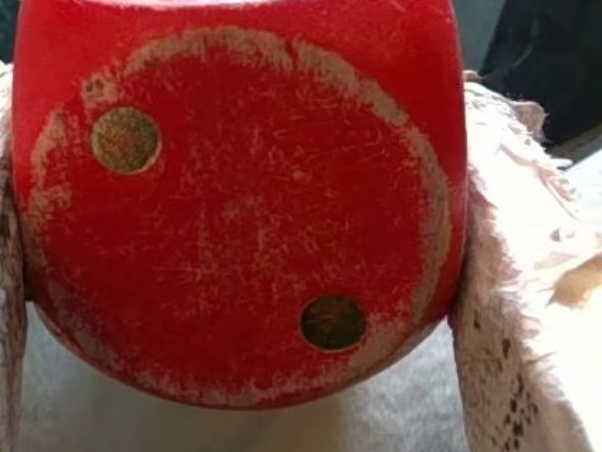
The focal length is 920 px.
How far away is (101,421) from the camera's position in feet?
2.453

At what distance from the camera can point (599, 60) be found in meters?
0.439

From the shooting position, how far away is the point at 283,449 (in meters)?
0.761

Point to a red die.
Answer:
[236, 164]

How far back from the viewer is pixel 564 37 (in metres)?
0.446
